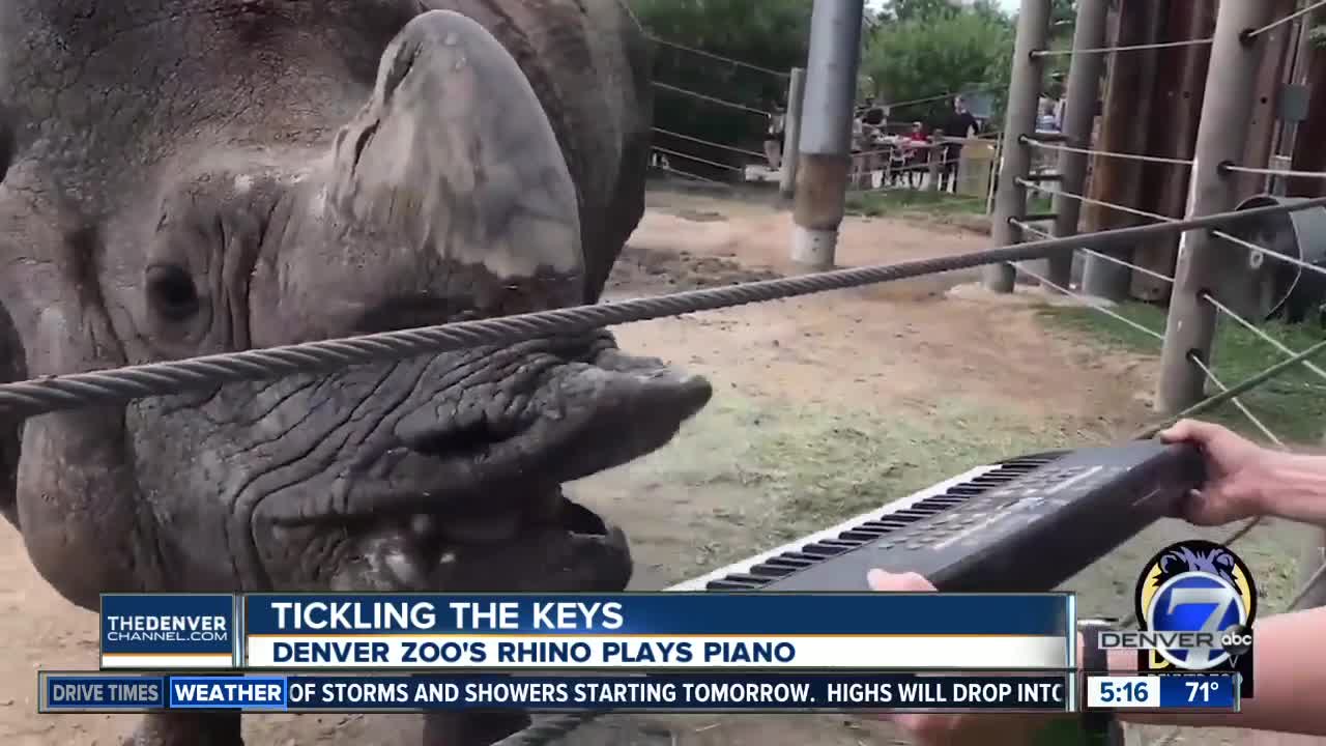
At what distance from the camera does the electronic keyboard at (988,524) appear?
The electronic keyboard at (988,524) sits about 217 centimetres away.
